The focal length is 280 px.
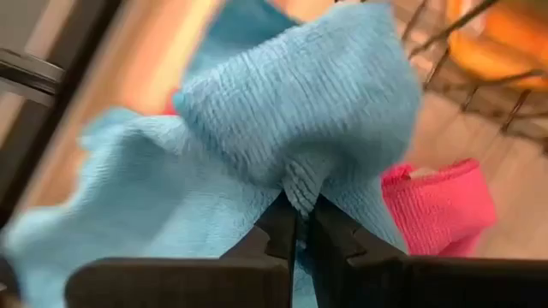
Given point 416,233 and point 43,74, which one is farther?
point 43,74

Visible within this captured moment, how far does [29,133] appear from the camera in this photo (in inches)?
7.20

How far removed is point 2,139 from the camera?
181 mm

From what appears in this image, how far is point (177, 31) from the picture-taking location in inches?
7.12

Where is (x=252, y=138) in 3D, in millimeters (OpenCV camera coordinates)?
(-8, -6, 91)

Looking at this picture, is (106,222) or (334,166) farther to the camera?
(106,222)

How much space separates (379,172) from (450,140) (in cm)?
9.0

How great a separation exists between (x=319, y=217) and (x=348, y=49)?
55 millimetres

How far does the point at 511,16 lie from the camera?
150 millimetres

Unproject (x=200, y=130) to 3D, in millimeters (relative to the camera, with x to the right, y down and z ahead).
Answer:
(-26, -9, 94)

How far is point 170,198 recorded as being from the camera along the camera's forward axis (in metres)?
0.146

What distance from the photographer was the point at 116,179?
14.4 centimetres

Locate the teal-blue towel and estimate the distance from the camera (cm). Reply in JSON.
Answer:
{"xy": [299, 185], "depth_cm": 9.1}

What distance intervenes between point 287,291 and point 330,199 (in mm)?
69

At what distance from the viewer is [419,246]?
0.124 meters

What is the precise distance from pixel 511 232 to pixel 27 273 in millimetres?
292

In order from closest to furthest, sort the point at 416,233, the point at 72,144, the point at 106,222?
1. the point at 416,233
2. the point at 106,222
3. the point at 72,144

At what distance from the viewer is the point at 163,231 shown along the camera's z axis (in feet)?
0.489
